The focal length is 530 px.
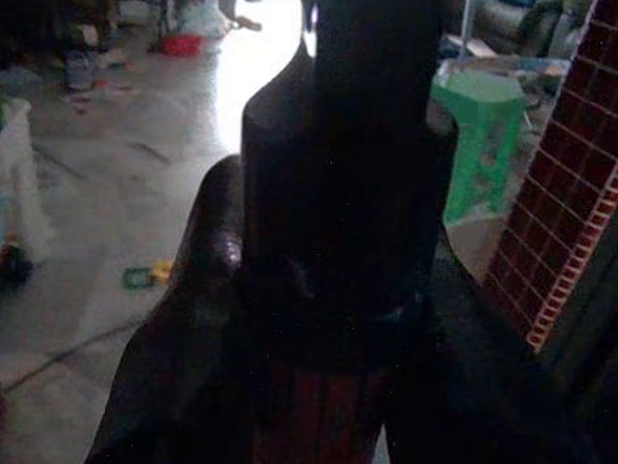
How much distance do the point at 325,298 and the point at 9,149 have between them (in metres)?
1.12

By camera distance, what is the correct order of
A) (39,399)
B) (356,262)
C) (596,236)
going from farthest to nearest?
(39,399), (596,236), (356,262)

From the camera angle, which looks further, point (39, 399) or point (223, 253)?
point (39, 399)

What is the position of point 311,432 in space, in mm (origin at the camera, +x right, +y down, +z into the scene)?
(0, 29, 79)

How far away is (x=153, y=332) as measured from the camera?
6.1 cm

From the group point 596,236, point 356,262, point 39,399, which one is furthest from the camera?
point 39,399

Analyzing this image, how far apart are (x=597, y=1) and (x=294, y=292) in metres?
0.86

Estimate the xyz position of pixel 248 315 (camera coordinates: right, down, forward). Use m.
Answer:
(-0.008, 0.011, 0.067)

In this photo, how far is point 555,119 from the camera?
2.719 ft

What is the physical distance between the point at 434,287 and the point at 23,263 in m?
1.30

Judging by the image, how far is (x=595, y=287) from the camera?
32.57 inches

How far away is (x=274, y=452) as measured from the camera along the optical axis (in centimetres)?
8.6

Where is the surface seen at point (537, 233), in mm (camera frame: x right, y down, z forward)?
(362, 3, 866)

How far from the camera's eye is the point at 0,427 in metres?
0.87

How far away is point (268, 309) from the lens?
0.07 m

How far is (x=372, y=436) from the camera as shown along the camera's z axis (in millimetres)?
83

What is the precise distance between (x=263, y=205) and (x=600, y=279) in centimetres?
88.1

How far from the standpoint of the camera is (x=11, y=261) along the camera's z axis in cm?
116.4

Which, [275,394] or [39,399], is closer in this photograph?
[275,394]

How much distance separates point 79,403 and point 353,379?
3.395ft

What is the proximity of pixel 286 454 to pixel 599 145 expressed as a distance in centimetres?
79.0

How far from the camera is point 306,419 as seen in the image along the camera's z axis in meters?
0.08
